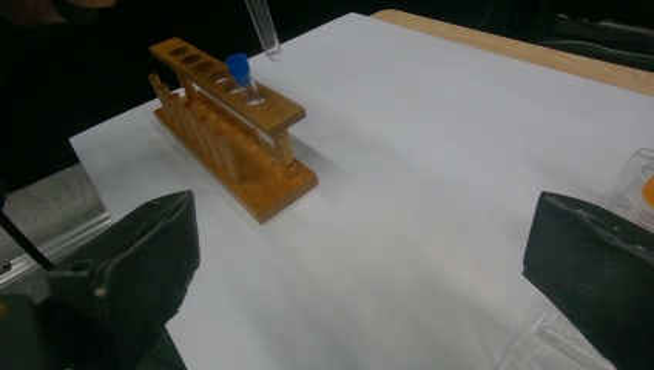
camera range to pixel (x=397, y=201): 0.296 meters
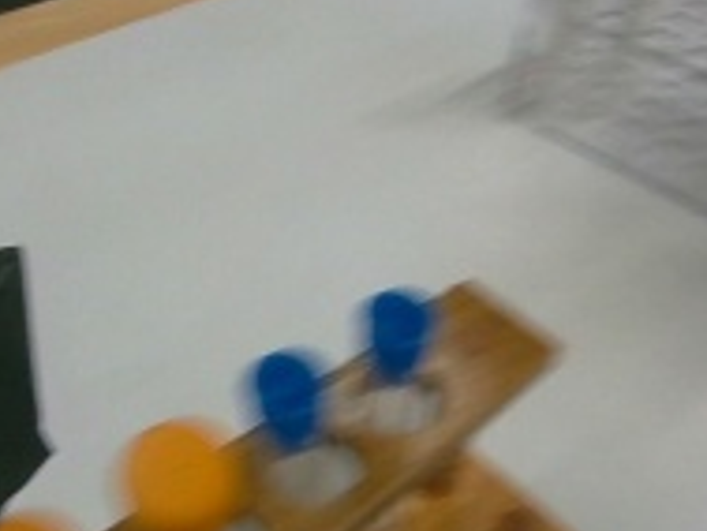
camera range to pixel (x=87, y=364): 0.314 meters
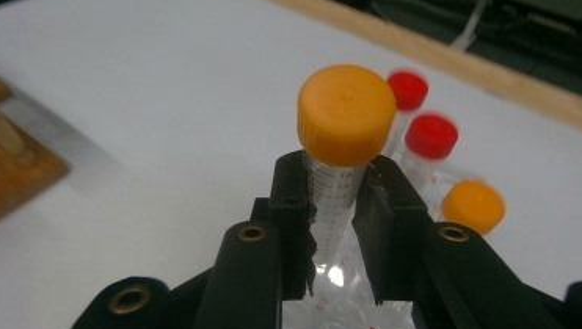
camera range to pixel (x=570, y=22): 1.615 meters
